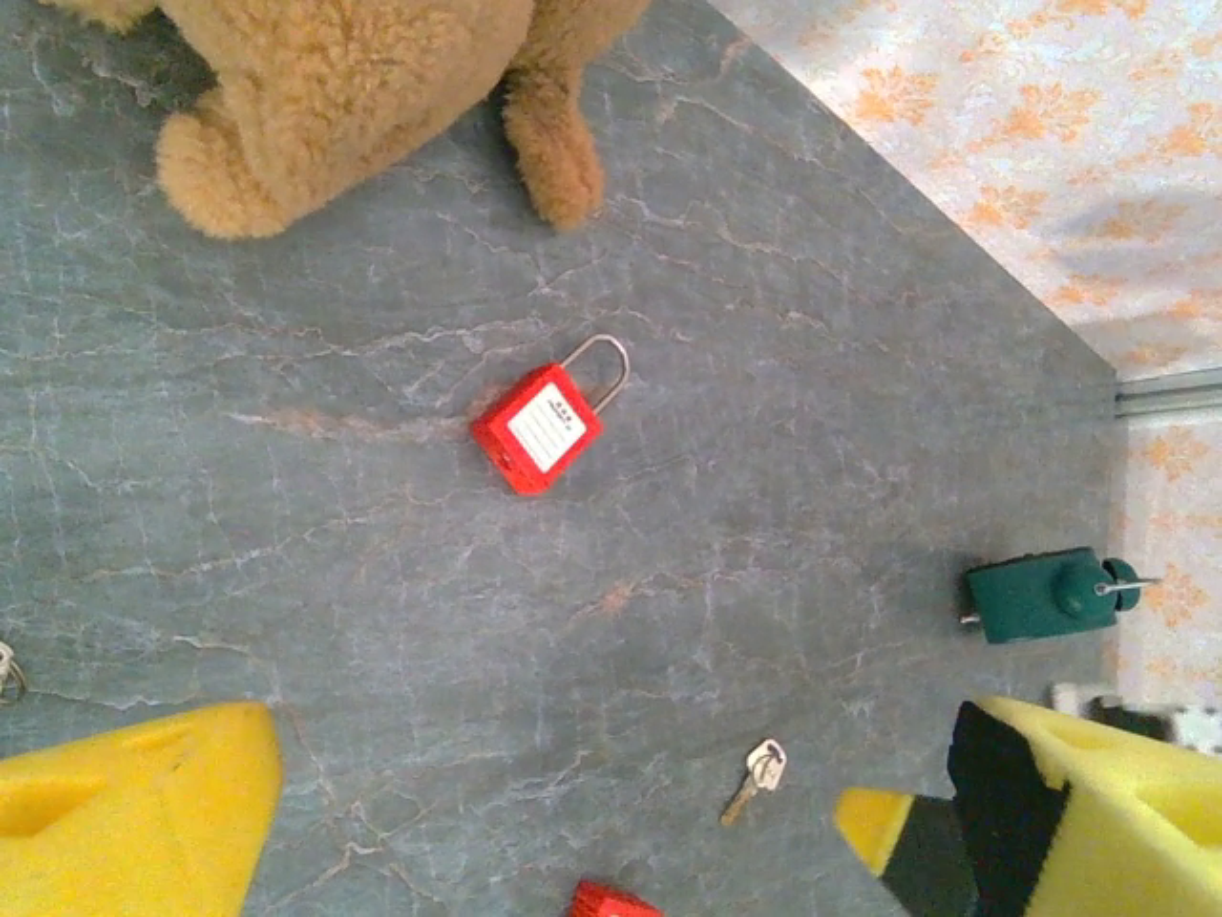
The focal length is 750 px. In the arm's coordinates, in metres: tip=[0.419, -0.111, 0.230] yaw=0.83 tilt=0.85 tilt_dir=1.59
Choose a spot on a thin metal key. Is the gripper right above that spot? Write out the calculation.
Thin metal key: at (766, 763)
Going straight down, the gripper lands at: (228, 613)
Gap right in the picture ~ 0.273 m
Gap up in the picture ~ -0.103 m
Picture right, in the arm's axes = (cos(yaw), sin(yaw)) = (cos(0.83), sin(0.83)) = (0.675, 0.738)
Picture up, in the arm's axes = (-sin(yaw), cos(yaw)) = (-0.738, 0.675)
Move = gap right * picture right + gap up * picture up = 0.273 * (0.675, 0.738) + (-0.103) * (-0.738, 0.675) = (0.260, 0.132) m
Target = tip + move = (0.419, -0.111) + (0.260, 0.132) = (0.679, 0.021) m
Distance to move = sqrt(0.260**2 + 0.132**2) = 0.292 m
Lined up (within 0.02 m)? 0.292 >= 0.02, so no
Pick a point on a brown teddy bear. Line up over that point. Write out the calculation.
Brown teddy bear: at (333, 86)
Going straight down, the gripper lands at: (228, 613)
Gap right in the picture ~ -0.001 m
Gap up in the picture ~ 0.140 m
Picture right, in the arm's axes = (cos(yaw), sin(yaw)) = (cos(0.83), sin(0.83)) = (0.675, 0.738)
Picture up, in the arm's axes = (-sin(yaw), cos(yaw)) = (-0.738, 0.675)
Move = gap right * picture right + gap up * picture up = -0.001 * (0.675, 0.738) + 0.140 * (-0.738, 0.675) = (-0.104, 0.094) m
Target = tip + move = (0.419, -0.111) + (-0.104, 0.094) = (0.315, -0.017) m
Distance to move = sqrt((-0.104)**2 + 0.094**2) = 0.140 m
Lined up before moving (within 0.02 m)? 0.140 >= 0.02, so no
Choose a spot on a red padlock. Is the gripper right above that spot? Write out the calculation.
Red padlock: at (531, 434)
Going straight down, the gripper lands at: (228, 613)
Gap right in the picture ~ 0.111 m
Gap up in the picture ~ 0.067 m
Picture right, in the arm's axes = (cos(yaw), sin(yaw)) = (cos(0.83), sin(0.83)) = (0.675, 0.738)
Picture up, in the arm's axes = (-sin(yaw), cos(yaw)) = (-0.738, 0.675)
Move = gap right * picture right + gap up * picture up = 0.111 * (0.675, 0.738) + 0.067 * (-0.738, 0.675) = (0.025, 0.127) m
Target = tip + move = (0.419, -0.111) + (0.025, 0.127) = (0.444, 0.016) m
Distance to move = sqrt(0.025**2 + 0.127**2) = 0.129 m
Lined up (within 0.02 m)? 0.129 >= 0.02, so no
